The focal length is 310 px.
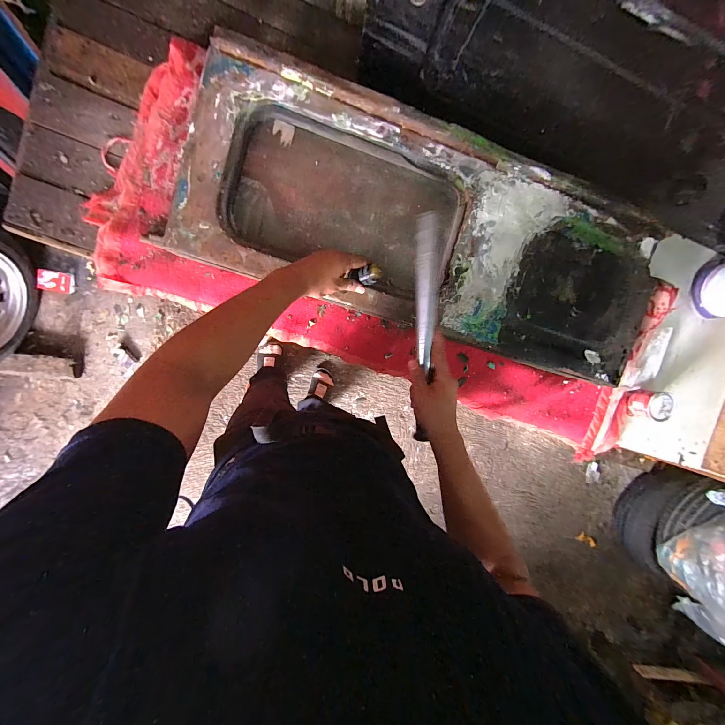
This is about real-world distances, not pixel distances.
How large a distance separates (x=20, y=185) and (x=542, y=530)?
2.166m

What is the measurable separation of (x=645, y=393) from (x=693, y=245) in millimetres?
393

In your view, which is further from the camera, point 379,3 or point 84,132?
point 84,132

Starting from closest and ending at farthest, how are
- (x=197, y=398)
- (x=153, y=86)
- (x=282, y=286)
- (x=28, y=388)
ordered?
(x=197, y=398) < (x=282, y=286) < (x=153, y=86) < (x=28, y=388)

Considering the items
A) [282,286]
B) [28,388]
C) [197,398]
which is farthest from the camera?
[28,388]

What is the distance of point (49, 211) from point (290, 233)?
46.0 centimetres

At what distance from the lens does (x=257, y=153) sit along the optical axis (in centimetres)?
58.0

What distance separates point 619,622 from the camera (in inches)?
63.29

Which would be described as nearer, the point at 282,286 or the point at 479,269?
the point at 282,286

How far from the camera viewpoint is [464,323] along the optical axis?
2.131 ft

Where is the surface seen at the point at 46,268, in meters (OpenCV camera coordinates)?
(-1.265, -0.374, 1.243)

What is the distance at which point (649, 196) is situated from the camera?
2.107ft

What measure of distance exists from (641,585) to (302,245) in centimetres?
223.8

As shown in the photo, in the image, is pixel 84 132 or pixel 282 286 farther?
pixel 84 132

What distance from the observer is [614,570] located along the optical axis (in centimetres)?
158.4

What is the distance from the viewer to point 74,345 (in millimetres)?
1302

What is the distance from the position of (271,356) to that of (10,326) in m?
0.973

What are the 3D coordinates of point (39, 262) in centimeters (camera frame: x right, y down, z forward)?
(-127.2, -39.4, 122.3)

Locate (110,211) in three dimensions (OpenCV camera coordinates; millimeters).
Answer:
(-483, -290, 597)

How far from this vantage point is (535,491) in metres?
1.539

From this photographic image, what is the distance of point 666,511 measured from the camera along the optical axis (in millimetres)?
1387

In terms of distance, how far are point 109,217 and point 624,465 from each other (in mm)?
2213

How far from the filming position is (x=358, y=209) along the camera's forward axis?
62.4 cm
